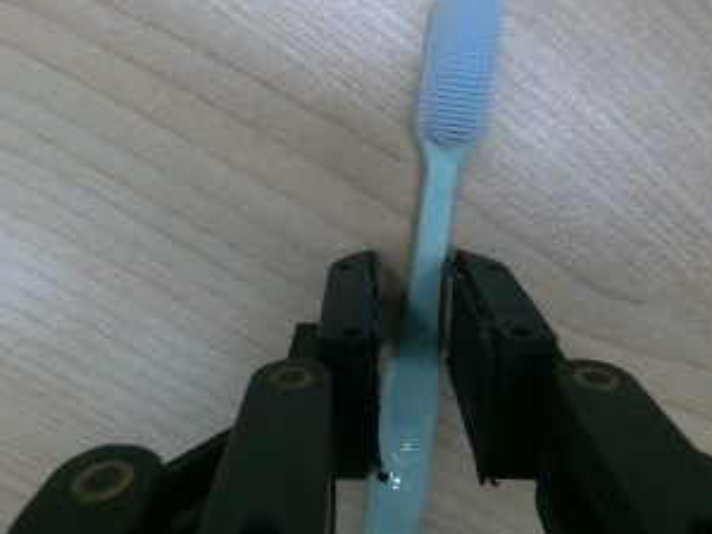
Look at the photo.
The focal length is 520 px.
what is distance of the pale blue toothbrush @ (x=436, y=215) to the camera
A: 4.7 cm
B: 10.3 cm
C: 3.2 cm
D: 7.0 cm

B

Of pixel (x=194, y=303) and pixel (x=336, y=385), which sits deeper in the scene?
A: pixel (x=194, y=303)
B: pixel (x=336, y=385)

A

Depth reading at pixel (x=191, y=406)?
A: 55.7 cm
B: 25.7 cm
C: 11.8 cm
D: 5.5 cm

C

Find the depth of pixel (x=89, y=401).
A: 11.9 cm
B: 8.3 cm

A

For this image, is pixel (x=667, y=301) less than 7 cm away from the camera?
A: No
B: Yes

A

From pixel (x=191, y=406), how far is the pale blue toothbrush @ (x=436, y=215)?
A: 6.9 cm
B: 13.2 cm
C: 25.1 cm
D: 3.7 cm

A

